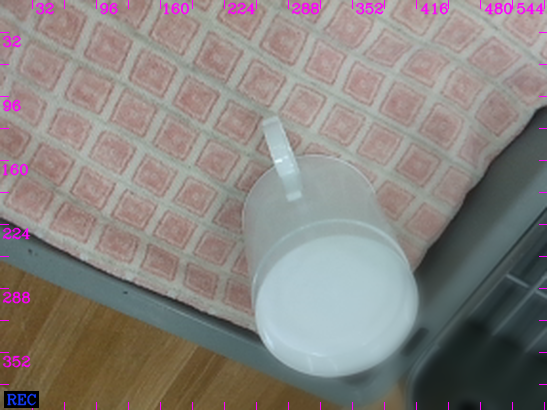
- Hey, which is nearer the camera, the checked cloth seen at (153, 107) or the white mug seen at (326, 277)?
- In this photo, of the checked cloth seen at (153, 107) and the white mug seen at (326, 277), the one closer to the camera is the white mug.
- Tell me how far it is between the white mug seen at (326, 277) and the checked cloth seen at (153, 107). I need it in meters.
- In the real scene, the white mug seen at (326, 277) and the checked cloth seen at (153, 107) are separated by 0.118 metres, point to point.
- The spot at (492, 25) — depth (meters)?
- The range from the camera to the spot at (492, 25) is 0.260 metres.
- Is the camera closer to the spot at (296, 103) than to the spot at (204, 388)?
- yes
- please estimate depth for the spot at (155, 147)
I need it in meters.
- The scene depth at the spot at (155, 147) is 0.284 metres.
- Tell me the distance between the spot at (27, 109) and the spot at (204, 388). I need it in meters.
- Straight-line distance, the spot at (27, 109) to the spot at (204, 388): 0.278 metres.
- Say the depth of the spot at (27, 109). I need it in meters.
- Along the camera's viewing axis, the spot at (27, 109) is 0.279 metres out.
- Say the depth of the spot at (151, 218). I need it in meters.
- The camera's distance to the spot at (151, 218) comes out to 0.299 metres.
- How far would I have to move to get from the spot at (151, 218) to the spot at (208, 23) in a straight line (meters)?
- The spot at (151, 218) and the spot at (208, 23) are 0.101 metres apart.
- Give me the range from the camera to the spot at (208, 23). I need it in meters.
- Seen from the camera, the spot at (208, 23) lies at a depth of 0.262 metres.
